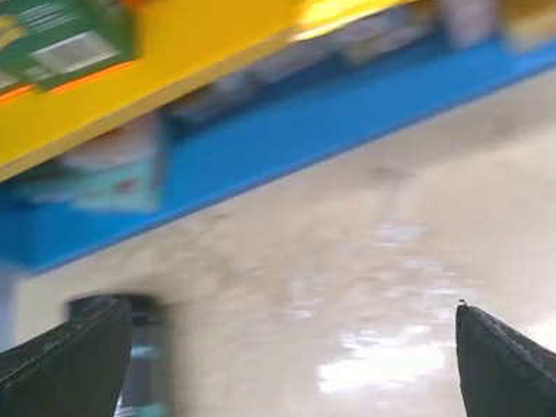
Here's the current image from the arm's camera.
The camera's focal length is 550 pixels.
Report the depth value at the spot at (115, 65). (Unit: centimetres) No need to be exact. about 32 centimetres
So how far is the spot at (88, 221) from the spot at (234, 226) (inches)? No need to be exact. about 5 inches
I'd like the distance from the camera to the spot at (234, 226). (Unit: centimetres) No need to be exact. about 43 centimetres
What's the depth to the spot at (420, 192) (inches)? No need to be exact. about 15 inches
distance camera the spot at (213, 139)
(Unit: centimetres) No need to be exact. about 45 centimetres
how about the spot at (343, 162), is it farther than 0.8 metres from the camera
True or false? false
